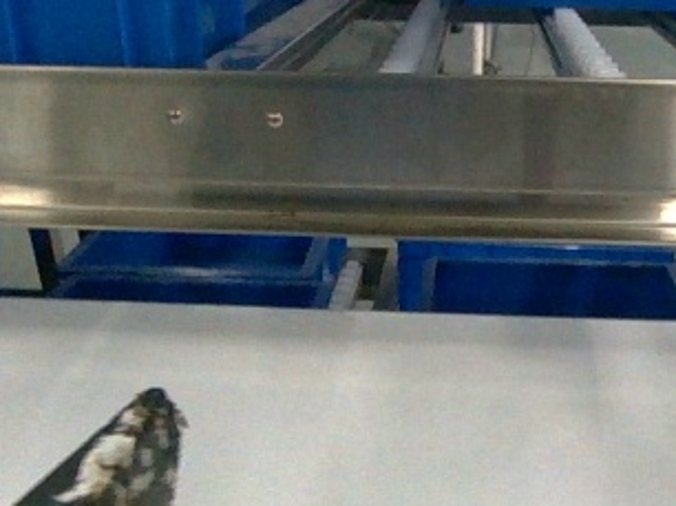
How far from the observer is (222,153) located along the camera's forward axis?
51.6cm

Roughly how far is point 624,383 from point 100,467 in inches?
18.94

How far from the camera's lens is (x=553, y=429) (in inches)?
19.44

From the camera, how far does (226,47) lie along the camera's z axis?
0.579 meters

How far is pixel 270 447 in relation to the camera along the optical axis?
497 millimetres

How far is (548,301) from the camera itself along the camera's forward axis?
1162mm

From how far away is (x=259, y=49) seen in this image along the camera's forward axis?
56.1 centimetres

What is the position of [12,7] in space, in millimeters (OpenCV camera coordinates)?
(-180, -137, 512)

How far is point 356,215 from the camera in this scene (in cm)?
52.5

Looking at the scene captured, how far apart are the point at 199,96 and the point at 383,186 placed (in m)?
0.114

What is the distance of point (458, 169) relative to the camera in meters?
0.502

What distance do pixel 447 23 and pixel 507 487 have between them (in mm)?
604

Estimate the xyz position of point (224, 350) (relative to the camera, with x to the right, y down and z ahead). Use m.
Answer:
(-0.070, 0.061, 0.574)

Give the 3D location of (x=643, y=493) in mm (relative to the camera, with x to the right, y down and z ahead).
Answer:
(158, 125, 450)

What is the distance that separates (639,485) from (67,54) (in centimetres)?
39.5

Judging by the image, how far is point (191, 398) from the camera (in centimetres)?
53.7
